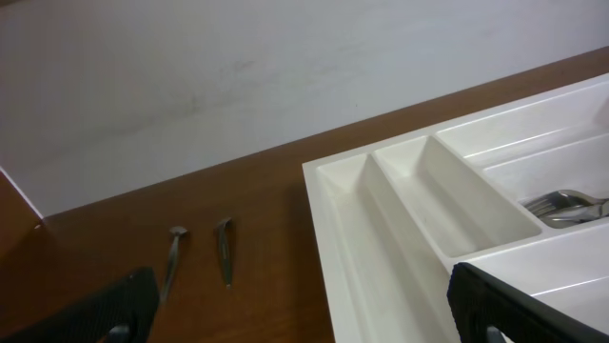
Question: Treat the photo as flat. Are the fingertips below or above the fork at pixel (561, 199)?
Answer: below

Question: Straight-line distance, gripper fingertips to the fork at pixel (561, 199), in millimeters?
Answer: approx 323 mm

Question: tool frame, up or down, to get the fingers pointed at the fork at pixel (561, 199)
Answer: down

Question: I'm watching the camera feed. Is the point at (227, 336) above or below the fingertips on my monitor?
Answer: below

